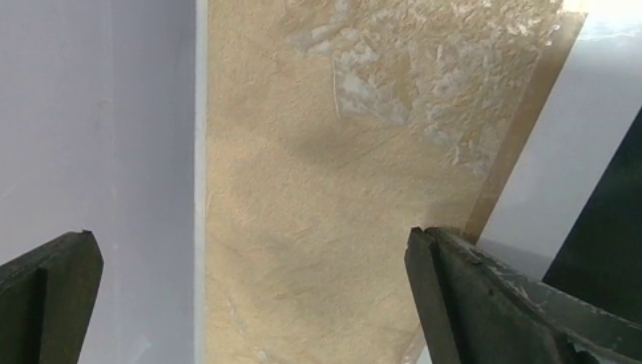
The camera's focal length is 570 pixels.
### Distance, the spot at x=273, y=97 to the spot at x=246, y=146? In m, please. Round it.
about 0.02 m

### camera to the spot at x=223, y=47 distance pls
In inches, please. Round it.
about 7 in

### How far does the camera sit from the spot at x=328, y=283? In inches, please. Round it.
about 7 in

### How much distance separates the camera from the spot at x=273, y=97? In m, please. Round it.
about 0.17 m

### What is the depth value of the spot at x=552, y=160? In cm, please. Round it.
about 13 cm

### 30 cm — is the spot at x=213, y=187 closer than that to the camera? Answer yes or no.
yes

